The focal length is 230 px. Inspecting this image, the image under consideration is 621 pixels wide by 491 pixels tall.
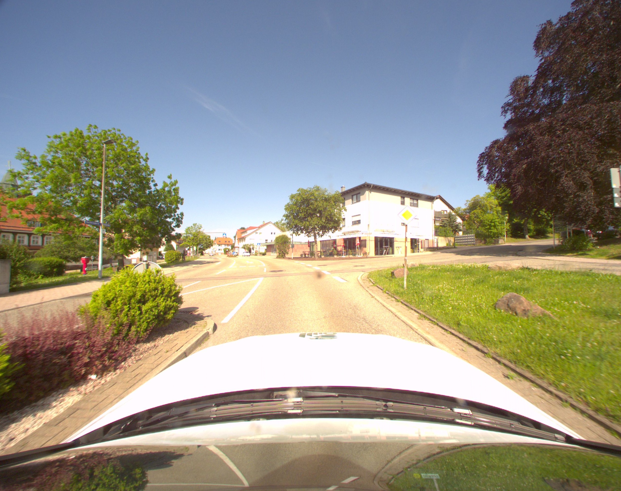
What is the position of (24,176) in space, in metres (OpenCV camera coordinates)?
(-18.23, -4.18, 14.56)

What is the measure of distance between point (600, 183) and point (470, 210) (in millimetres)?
26341

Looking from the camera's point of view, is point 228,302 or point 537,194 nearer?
point 228,302

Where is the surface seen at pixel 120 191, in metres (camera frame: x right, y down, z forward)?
(-15.81, -4.24, 18.89)

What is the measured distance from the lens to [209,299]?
715 centimetres

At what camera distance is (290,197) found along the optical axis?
2620cm

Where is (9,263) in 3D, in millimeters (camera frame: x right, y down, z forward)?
(-10996, 701, 8360)

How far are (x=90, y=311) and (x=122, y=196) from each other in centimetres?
1991

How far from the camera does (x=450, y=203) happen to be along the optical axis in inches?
2323

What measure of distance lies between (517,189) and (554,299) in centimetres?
1321

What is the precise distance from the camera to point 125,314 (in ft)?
10.9

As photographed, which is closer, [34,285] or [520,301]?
[520,301]

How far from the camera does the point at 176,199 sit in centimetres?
2145

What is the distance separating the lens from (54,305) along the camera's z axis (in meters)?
7.01

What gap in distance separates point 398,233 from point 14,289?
32.4 m

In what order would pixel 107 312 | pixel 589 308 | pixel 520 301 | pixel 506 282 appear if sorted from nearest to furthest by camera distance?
pixel 107 312 → pixel 589 308 → pixel 520 301 → pixel 506 282

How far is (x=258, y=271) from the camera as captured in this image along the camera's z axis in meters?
15.9

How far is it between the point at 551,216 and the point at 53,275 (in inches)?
1459

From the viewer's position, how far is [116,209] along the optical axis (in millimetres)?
19677

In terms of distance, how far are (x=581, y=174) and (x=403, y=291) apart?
528 inches

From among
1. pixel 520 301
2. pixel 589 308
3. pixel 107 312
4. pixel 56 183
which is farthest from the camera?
pixel 56 183

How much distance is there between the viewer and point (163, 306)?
3.63m

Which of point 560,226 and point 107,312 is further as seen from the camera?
point 560,226
